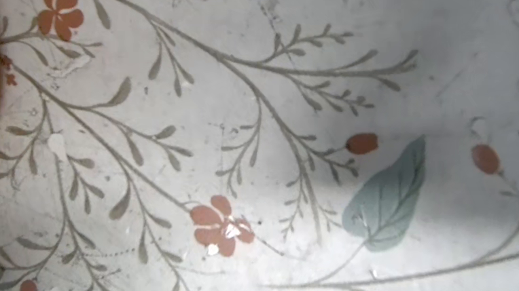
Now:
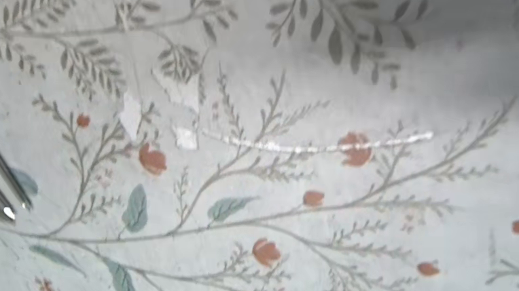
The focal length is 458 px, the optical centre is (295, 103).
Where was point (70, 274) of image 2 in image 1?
out of view
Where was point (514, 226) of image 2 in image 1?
out of view
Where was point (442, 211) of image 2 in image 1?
out of view
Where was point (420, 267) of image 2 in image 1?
out of view
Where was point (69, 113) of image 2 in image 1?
out of view
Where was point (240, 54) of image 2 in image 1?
out of view
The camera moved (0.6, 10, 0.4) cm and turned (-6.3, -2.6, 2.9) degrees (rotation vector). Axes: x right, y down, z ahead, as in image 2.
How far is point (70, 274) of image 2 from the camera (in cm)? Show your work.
In image 1: out of view, so can't triangulate
Estimated depth ~ 22.0 cm
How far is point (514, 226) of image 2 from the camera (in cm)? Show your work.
In image 1: out of view, so can't triangulate
Estimated depth ~ 15.6 cm
